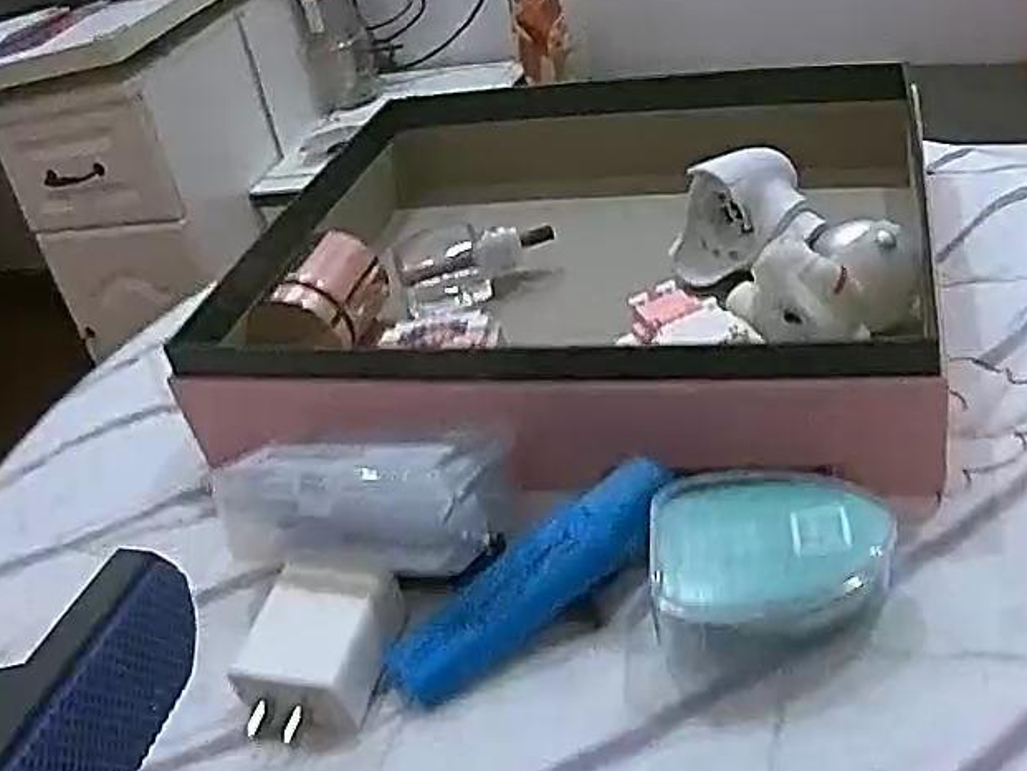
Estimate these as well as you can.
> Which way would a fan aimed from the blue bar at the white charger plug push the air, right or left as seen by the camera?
Left
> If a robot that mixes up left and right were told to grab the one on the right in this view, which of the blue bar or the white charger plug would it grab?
The white charger plug
